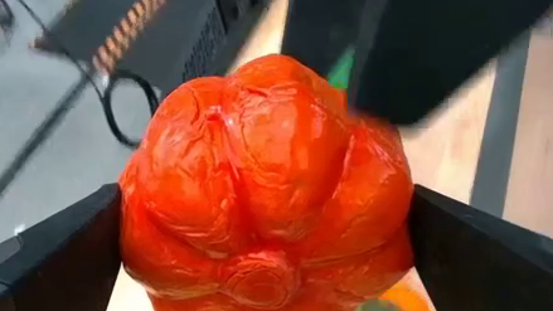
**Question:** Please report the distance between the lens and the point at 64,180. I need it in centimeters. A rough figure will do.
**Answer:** 146 centimeters

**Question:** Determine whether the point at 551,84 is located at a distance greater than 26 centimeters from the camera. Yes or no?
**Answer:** Yes

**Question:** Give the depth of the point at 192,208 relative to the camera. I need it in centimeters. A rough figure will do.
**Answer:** 8 centimeters

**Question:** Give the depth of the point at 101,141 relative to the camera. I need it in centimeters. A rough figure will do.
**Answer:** 153 centimeters

